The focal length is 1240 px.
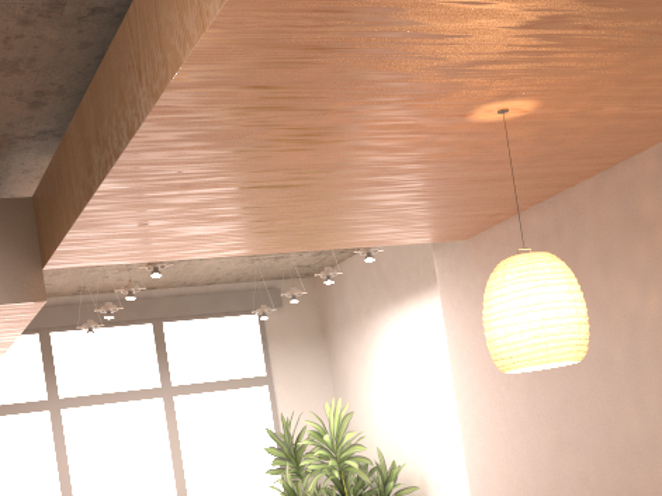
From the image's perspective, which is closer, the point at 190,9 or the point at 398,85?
the point at 190,9

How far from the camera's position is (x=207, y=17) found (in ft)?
12.3

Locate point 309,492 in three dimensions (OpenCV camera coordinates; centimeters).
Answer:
(-19, 216, 1087)

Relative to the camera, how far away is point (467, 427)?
7.93 m

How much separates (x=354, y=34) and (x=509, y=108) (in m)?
1.24

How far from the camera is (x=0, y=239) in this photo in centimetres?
682

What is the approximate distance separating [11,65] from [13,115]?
692 millimetres

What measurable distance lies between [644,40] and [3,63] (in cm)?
272

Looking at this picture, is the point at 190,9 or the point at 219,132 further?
the point at 219,132

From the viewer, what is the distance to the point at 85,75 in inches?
228

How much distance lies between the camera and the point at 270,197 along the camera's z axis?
19.5ft

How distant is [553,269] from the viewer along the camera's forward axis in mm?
4752

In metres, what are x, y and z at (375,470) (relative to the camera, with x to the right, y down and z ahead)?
(0.40, 2.00, 11.06)

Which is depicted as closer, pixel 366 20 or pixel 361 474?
pixel 366 20

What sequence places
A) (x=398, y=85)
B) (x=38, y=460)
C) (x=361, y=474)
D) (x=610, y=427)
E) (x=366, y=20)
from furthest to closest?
(x=38, y=460) → (x=361, y=474) → (x=610, y=427) → (x=398, y=85) → (x=366, y=20)

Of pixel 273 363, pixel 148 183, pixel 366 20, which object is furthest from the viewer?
pixel 273 363

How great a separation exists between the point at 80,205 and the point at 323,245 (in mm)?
1935

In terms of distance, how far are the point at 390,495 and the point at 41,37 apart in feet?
19.9

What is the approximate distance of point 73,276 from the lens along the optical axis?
1043 centimetres

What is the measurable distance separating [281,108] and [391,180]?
1.43 meters

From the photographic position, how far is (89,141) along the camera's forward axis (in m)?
5.41

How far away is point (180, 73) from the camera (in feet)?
13.4

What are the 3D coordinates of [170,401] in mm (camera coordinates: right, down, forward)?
(-1472, 1407, 11414)
